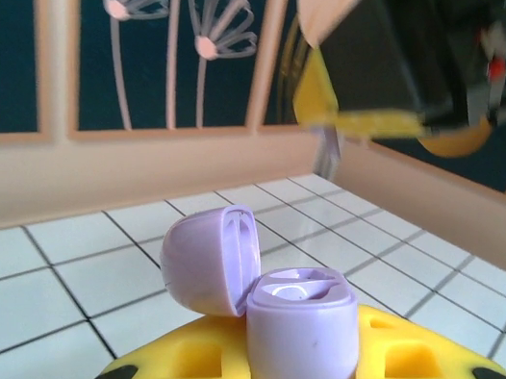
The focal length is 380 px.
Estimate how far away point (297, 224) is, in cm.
65.7
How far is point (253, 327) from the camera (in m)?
0.06
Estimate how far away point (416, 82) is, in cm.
15.6
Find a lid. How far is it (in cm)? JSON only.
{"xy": [210, 255], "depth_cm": 6.7}
